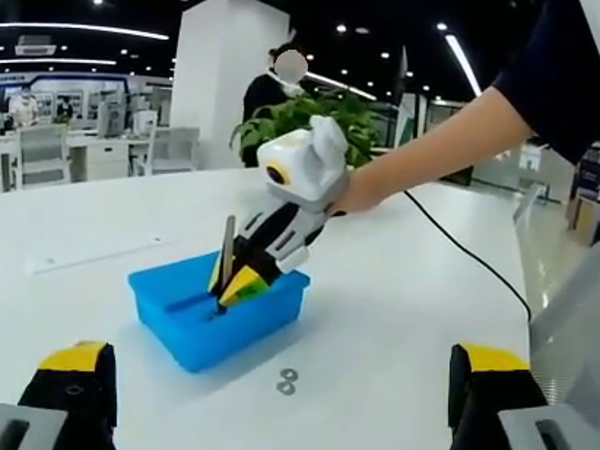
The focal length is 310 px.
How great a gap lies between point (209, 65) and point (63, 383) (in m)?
3.644

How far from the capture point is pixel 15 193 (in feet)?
2.031

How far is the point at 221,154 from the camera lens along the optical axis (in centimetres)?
332.1

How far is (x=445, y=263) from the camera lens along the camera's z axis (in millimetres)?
563

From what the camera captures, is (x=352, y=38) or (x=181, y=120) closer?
(x=181, y=120)

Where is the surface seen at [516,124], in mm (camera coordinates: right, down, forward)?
(229, -100, 253)

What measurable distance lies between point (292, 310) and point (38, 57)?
21.498 ft

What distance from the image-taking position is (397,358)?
295mm

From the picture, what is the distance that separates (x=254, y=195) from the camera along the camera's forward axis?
0.934 meters

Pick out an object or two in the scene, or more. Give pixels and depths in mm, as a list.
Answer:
- container [190,329]: 228 mm

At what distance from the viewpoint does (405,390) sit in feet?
0.820

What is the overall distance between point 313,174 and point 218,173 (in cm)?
103.3

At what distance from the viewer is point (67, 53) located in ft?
12.781

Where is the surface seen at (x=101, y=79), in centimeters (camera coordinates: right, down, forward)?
(-393.0, -287.3, 470.4)

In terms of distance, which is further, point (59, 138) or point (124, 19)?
point (124, 19)

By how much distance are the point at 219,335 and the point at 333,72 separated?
226.51 inches

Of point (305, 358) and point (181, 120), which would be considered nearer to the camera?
point (305, 358)

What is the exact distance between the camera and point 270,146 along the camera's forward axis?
28.3 cm
